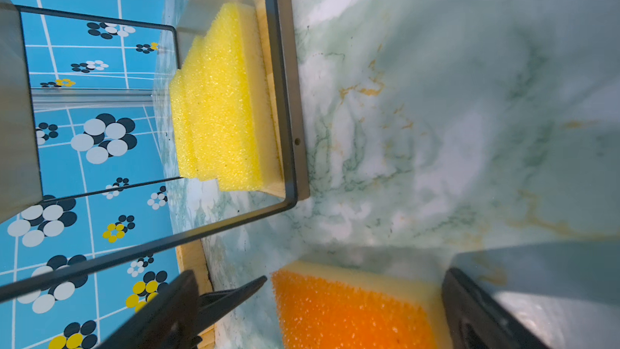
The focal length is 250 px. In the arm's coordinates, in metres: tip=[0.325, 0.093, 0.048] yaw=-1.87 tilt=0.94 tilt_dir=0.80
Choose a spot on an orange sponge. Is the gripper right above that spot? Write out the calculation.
Orange sponge: at (359, 321)
Going straight down, the gripper lands at: (384, 246)
Gap right in the picture: about 0.001 m
Gap up in the picture: about -0.026 m
Picture right, in the arm's axes = (cos(yaw), sin(yaw)) = (cos(-1.87), sin(-1.87)) = (-0.295, -0.956)
Picture up, in the arm's axes = (-sin(yaw), cos(yaw)) = (0.956, -0.295)
Move = gap right * picture right + gap up * picture up = 0.001 * (-0.295, -0.956) + (-0.026) * (0.956, -0.295) = (-0.025, 0.007) m
Target = tip + move = (0.325, 0.093) + (-0.025, 0.007) = (0.300, 0.100) m
Distance to move = sqrt((-0.025)^2 + 0.007^2) = 0.026 m
Lined up (within 0.02 m)? 0.026 >= 0.02, so no
